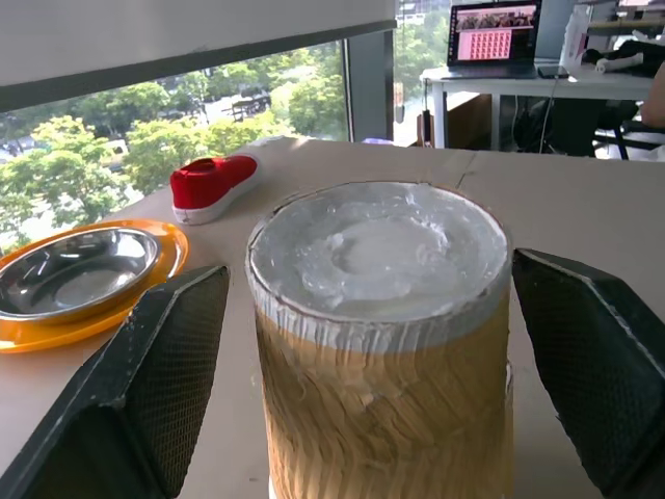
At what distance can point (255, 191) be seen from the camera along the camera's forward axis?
0.55 metres

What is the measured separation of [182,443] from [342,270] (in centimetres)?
4.1

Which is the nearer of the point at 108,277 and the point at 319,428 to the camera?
the point at 319,428

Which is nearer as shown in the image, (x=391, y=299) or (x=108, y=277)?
(x=391, y=299)

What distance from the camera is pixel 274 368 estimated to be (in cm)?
8.0

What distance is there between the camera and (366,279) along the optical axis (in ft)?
0.25

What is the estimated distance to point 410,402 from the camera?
2.82 inches

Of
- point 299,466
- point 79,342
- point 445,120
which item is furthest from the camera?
point 445,120

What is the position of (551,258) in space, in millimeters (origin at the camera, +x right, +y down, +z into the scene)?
(47, 1, 88)

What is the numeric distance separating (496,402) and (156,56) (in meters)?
0.79

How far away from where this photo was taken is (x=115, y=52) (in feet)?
2.08

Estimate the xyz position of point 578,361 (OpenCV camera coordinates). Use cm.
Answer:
(4.3, 1.9, 7.2)

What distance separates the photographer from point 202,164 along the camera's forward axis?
1.683 ft

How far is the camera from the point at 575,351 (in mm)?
73

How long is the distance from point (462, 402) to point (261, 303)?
0.136ft

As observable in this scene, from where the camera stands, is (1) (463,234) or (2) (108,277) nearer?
(1) (463,234)

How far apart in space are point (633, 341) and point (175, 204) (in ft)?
1.62

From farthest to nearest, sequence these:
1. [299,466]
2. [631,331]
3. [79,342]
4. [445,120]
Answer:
[445,120] > [79,342] > [299,466] > [631,331]

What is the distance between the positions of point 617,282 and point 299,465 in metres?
0.07

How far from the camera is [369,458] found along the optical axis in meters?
0.08

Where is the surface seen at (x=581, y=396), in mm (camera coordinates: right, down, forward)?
(44, 26, 72)

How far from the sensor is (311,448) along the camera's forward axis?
0.08m

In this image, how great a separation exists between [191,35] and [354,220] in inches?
31.27
